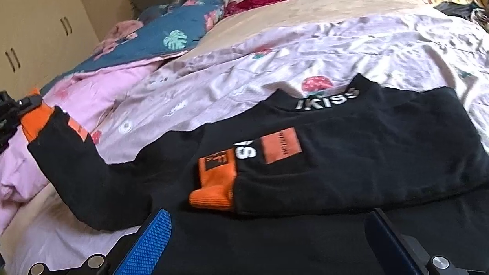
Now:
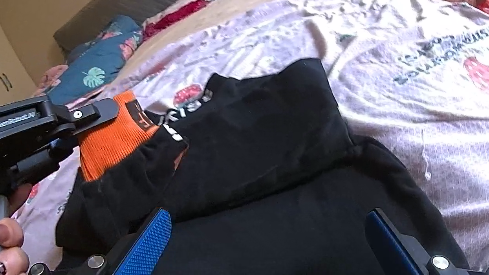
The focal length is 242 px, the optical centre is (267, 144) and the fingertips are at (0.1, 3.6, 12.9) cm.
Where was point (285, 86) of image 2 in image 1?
[436, 108]
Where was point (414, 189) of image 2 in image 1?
out of view
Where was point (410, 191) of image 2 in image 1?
out of view
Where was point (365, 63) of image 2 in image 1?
[486, 105]
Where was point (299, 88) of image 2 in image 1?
[450, 113]
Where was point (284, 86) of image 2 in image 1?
[434, 107]
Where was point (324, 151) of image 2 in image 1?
[480, 173]
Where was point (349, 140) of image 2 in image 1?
out of view
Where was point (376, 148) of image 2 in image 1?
out of view
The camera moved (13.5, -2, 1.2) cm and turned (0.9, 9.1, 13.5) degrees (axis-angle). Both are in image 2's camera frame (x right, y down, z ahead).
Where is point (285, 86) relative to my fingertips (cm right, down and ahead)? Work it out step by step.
In image 1: (436, 108)
Lens distortion: too large to triangulate
Depth: about 26.6 cm
Right of the camera = (x - centre x) * depth / focal length = (285 - 267) * 26.6 / 242 = 2.0 cm
Down from the camera = (y - centre y) * depth / focal length = (86 - 144) * 26.6 / 242 = -6.4 cm
From the fingertips = (right, down, depth) - fingertips = (2.0, -6.4, 26.6) - (0.1, 3.6, 12.9) = (1.9, -10.0, 13.7) cm
Between the fingers? no
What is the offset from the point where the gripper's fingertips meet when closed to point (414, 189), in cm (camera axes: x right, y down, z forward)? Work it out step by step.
In image 1: out of view, so can't triangulate
Depth: about 13.5 cm
Right of the camera: about 9.6 cm
Down from the camera: about 3.0 cm
From the fingertips = (right, down, depth) - fingertips = (9.6, 3.0, 13.5) - (0.1, 3.6, 12.9) = (9.5, -0.6, 0.6) cm
Between the fingers? no
